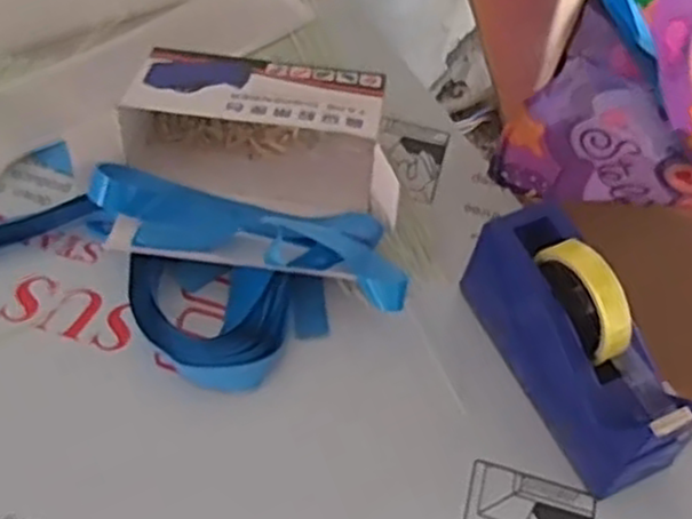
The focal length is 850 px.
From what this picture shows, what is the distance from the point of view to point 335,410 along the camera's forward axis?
2.103 feet

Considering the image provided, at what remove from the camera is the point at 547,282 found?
61.8 cm

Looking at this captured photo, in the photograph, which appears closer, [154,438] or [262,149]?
[154,438]

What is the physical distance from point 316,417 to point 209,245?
0.164 m

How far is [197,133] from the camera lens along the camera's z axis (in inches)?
30.57

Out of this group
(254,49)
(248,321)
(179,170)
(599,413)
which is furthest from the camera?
(254,49)

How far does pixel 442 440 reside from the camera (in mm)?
640

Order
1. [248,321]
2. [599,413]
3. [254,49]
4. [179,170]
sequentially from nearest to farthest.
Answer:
[599,413] → [248,321] → [179,170] → [254,49]

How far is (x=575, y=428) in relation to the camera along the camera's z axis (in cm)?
60.8

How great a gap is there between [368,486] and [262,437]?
0.278 feet

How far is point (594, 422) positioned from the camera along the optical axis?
58.6 centimetres

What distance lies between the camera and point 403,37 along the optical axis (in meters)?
1.096

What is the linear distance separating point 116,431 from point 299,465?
139 mm

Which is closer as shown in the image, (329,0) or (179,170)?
(179,170)

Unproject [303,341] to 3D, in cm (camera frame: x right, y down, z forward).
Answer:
(-3.3, 6.4, 67.2)

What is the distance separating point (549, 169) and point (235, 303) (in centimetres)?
28.6

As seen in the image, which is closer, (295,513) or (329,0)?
(295,513)

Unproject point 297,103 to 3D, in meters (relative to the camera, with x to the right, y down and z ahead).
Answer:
(-0.039, -0.127, 0.697)

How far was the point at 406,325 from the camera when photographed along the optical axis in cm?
69.1

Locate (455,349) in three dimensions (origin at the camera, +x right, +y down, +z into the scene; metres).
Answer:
(0.088, 0.072, 0.685)

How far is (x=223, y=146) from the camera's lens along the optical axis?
764 mm

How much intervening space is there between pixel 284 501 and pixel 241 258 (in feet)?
0.630

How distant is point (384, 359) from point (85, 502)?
0.801ft
